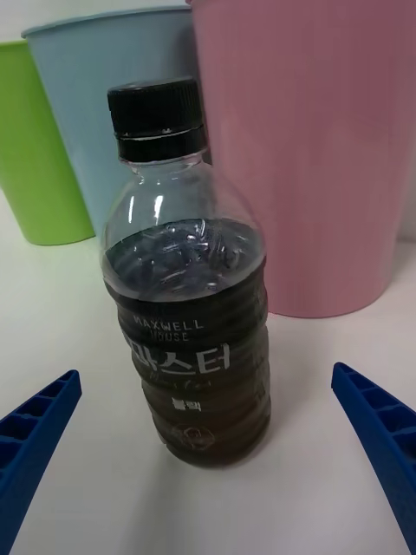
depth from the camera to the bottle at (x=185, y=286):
12cm
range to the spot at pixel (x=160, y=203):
12cm
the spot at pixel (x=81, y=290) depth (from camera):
36cm
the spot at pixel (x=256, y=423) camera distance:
18cm
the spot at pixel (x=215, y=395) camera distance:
15cm
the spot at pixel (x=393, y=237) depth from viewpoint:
26cm
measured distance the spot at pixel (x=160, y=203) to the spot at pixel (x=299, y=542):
16cm
